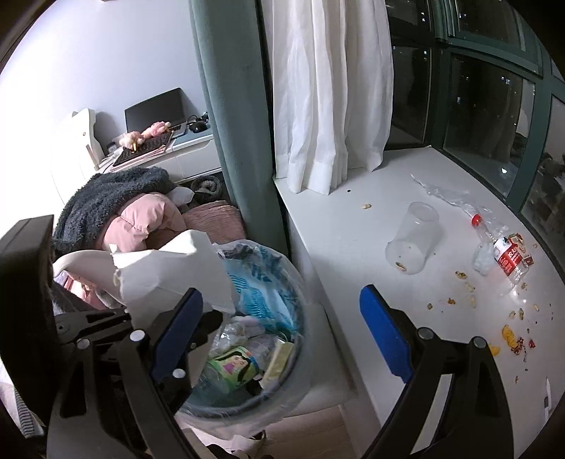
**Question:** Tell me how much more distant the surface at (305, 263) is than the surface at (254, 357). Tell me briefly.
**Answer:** Looks like 18.4 cm.

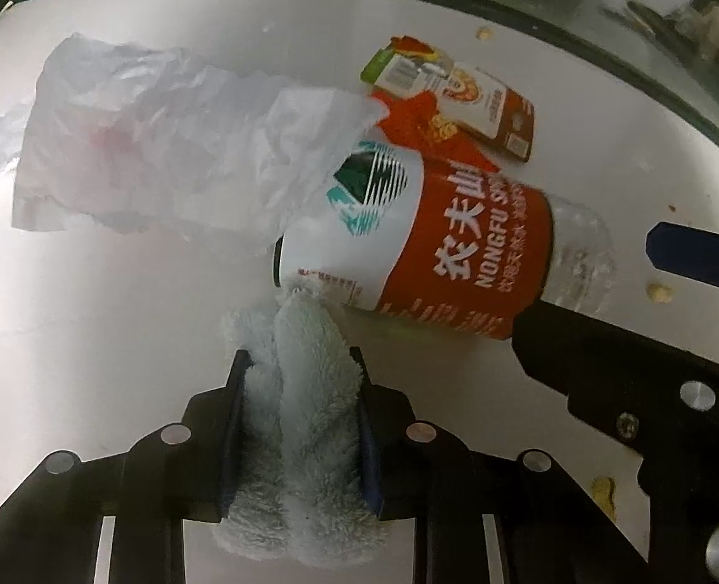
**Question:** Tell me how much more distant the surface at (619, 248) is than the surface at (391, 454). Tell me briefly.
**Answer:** Looks like 12.7 cm.

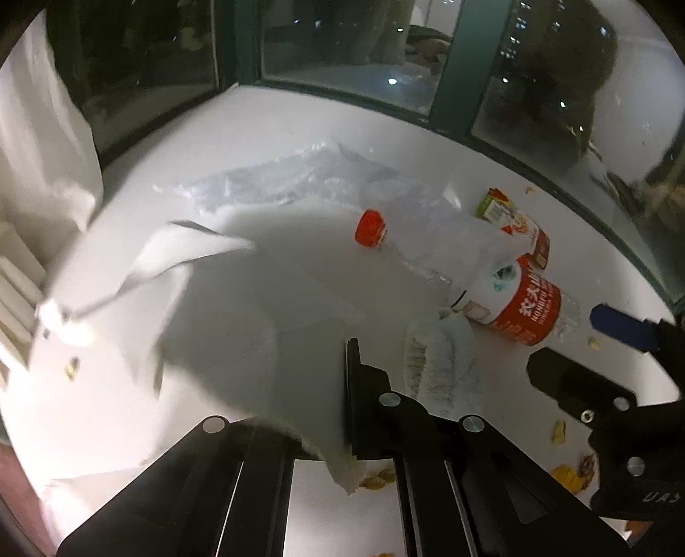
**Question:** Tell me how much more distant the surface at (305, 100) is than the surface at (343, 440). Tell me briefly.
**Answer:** Looks like 36.9 cm.

